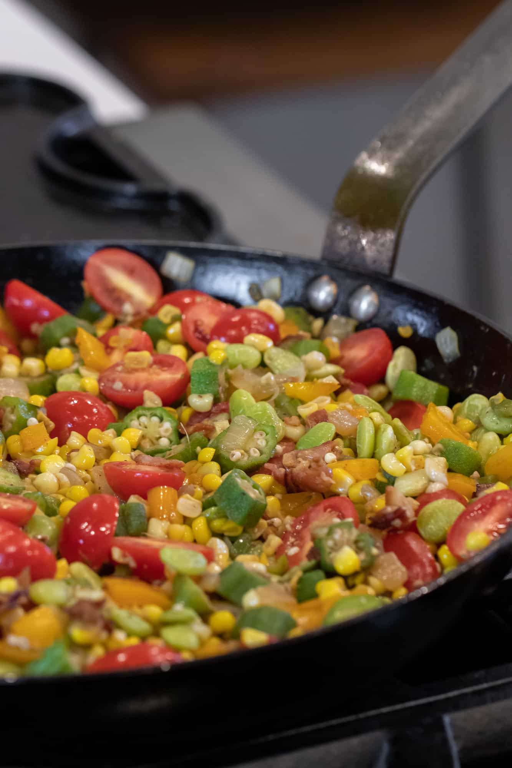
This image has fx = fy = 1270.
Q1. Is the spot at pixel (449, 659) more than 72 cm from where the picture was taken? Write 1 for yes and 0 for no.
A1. 0

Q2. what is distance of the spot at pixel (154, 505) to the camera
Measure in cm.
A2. 38.4 cm, roughly.

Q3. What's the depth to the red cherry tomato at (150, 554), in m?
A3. Around 0.350 m.

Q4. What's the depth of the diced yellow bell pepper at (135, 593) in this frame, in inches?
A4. Around 13.5 in.

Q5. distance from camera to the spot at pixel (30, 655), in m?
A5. Close to 0.312 m.

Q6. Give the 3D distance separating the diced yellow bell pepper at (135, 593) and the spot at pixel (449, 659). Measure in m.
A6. My estimate is 0.098 m.

